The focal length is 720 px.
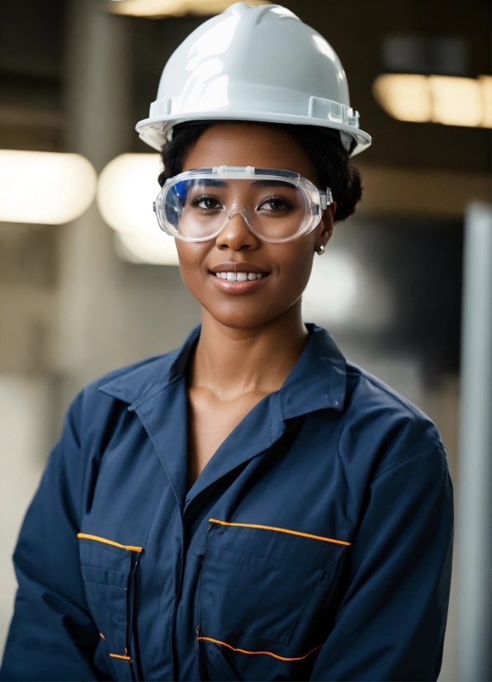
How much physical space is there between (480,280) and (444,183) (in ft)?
1.47

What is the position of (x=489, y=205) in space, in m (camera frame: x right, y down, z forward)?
(1.02, -0.57, 3.02)

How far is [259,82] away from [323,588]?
96 cm

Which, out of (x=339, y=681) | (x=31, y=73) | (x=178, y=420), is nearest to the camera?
(x=339, y=681)

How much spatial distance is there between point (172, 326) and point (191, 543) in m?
1.69

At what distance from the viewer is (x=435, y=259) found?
9.77 feet

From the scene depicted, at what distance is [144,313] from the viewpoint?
294 cm

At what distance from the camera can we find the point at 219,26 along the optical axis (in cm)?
148

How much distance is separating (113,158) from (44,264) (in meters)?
0.51

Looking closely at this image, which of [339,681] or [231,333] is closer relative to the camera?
[339,681]

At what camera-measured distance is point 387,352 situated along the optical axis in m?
2.98

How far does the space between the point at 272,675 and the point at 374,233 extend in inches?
79.9

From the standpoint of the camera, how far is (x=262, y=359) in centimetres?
149

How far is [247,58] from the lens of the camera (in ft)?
4.66

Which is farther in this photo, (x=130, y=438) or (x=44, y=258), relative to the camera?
(x=44, y=258)

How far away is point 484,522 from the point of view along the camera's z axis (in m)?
2.77

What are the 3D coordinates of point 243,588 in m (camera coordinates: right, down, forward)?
(-0.01, 0.43, 1.26)

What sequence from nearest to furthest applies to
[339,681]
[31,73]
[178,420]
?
[339,681]
[178,420]
[31,73]

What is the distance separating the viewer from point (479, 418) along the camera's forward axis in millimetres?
2879

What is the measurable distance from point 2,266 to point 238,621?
2.06 metres

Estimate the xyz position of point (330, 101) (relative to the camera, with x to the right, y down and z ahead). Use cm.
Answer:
(17, -48, 144)

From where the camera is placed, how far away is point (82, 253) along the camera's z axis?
2.93 metres

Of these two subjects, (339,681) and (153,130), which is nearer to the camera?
(339,681)
